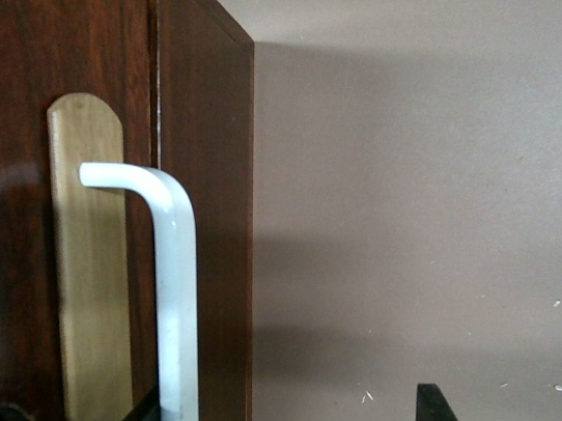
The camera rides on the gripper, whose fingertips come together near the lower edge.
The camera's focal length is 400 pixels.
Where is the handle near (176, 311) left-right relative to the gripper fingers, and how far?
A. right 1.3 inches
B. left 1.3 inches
B
